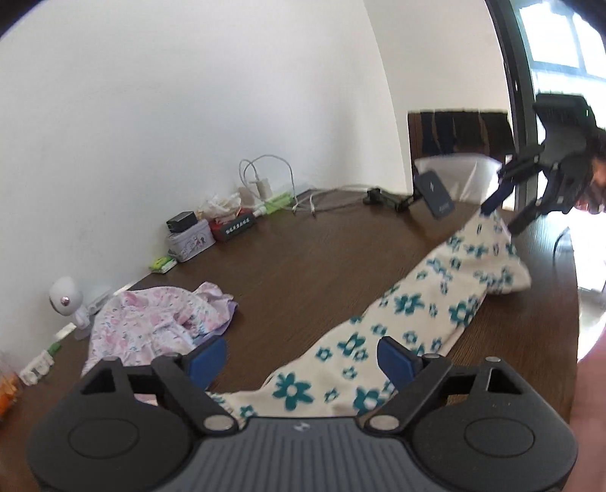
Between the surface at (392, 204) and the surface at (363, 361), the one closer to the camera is the surface at (363, 361).
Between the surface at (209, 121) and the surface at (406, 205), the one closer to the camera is the surface at (406, 205).
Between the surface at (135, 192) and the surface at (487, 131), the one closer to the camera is the surface at (135, 192).
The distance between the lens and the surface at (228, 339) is 365 mm.
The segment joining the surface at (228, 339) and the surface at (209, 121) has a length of 598 mm.
